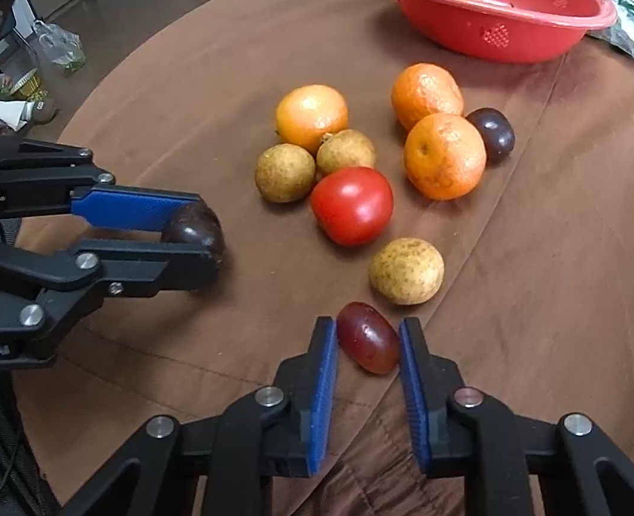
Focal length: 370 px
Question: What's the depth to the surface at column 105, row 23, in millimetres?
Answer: 1923 millimetres.

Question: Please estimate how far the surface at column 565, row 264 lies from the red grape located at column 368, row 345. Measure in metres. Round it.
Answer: 0.09 metres.

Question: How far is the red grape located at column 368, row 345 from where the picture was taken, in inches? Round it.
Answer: 5 inches.

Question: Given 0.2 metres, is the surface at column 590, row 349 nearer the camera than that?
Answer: Yes.

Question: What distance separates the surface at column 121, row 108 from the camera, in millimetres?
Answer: 257 millimetres.

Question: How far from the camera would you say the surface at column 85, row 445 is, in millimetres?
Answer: 126 millimetres.

